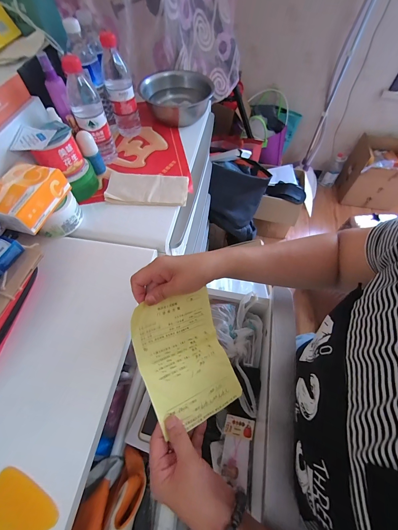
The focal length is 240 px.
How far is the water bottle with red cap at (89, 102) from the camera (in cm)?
51.8
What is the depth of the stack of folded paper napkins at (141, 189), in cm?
54.8
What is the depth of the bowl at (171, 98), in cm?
68.5
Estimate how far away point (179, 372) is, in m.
0.337
